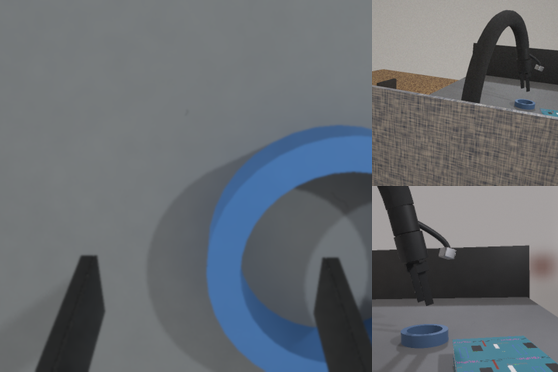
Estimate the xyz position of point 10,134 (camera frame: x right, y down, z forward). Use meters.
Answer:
(-0.069, -0.020, 0.184)

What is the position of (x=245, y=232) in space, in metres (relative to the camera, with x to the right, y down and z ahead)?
(0.021, 0.017, 0.162)

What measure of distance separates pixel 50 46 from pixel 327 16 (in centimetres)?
10.2

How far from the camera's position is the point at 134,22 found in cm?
16.9

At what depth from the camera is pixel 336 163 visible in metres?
0.153

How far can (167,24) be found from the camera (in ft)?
0.551

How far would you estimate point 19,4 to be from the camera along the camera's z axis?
0.170 metres

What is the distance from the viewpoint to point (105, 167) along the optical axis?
0.185m

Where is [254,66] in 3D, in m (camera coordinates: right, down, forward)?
(0.025, -0.044, 0.170)

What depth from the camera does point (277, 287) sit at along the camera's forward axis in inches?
7.62

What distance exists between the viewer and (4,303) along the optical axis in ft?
0.674

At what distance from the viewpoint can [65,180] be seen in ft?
0.615

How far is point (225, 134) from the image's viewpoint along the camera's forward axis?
17.7 cm
